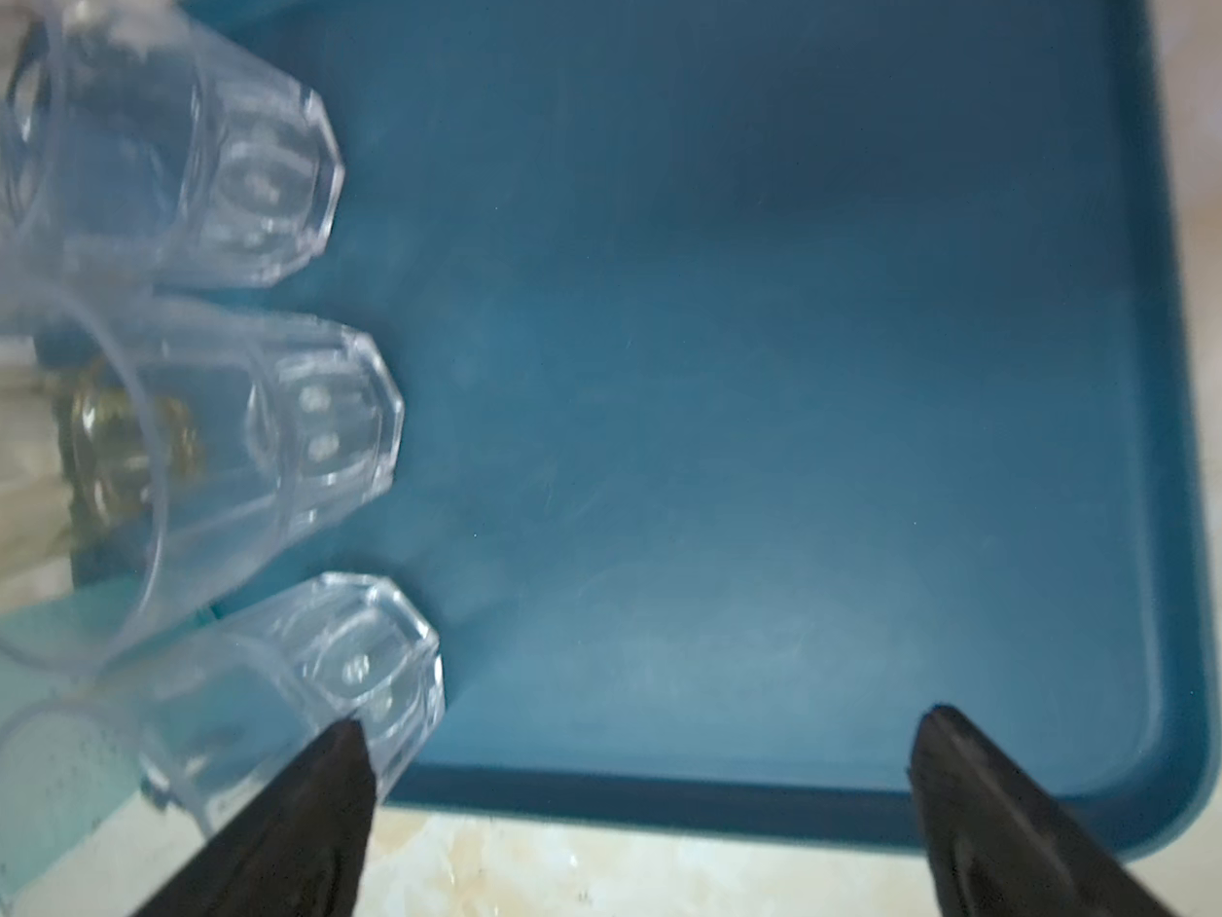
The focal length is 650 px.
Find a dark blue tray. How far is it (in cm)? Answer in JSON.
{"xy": [749, 259], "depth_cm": 18.8}
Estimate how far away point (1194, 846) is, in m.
0.17
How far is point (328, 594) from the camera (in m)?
0.23
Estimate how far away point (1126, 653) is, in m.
0.17
